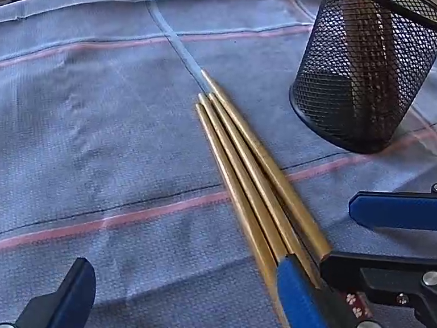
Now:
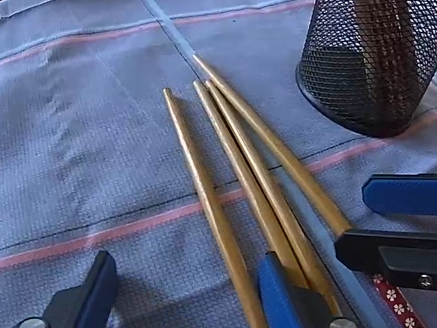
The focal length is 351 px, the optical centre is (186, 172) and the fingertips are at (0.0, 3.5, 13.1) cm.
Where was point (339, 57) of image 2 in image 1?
[330, 80]
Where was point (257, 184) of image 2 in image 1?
[253, 187]
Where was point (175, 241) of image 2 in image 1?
[181, 228]
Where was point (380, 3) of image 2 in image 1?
[369, 34]
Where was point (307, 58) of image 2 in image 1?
[300, 79]
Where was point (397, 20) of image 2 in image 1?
[384, 50]
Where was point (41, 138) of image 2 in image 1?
[58, 131]
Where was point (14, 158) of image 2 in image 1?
[32, 147]
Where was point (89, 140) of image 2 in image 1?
[104, 136]
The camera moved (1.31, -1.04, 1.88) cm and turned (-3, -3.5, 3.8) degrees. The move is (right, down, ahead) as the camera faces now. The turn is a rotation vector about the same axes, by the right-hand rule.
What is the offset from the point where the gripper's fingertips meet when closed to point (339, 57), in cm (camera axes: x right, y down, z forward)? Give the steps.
Same point in image 1: (330, 80)
Lens distortion: too large to triangulate
Depth ≈ 16.3 cm
Right of the camera ≈ 8.0 cm
Down from the camera ≈ -5.9 cm
Offset = (right, down, depth) − fingertips = (8.0, -5.9, 16.3) − (0.0, 3.5, 13.1) = (8.0, -9.4, 3.2) cm
Between the fingers? no
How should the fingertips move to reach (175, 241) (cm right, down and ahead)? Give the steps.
Same point in image 1: (181, 228)
Lens distortion: small
Corrected for the turn = (181, 228) rotated by (3, 3.5, -3.8) degrees = (206, 209)
Disparity in y = 209 − 241 = -32 px
Pixels from centre = 209 − 172 = 37 px
Depth = (focal length × move down − pixels from centre × move ahead) / disparity = (351 × (-1.04) − 37 × 1.88) / (-32) = (-365.04 − 69.56) / (-32) = -434.6 / (-32) = 13.6 cm
Right of the camera = (x − centre x) × depth / focal length = (175 − 186) × 13.6 / 351 = -0.4 cm
Down from the camera = (y − centre y) × depth / focal length = (241 − 172) × 13.6 / 351 = 2.7 cm
Offset = (right, down, depth) − fingertips = (-0.4, 2.7, 13.6) − (0.0, 3.5, 13.1) = (-0.4, -0.8, 0.5) cm
Between the fingers? maybe
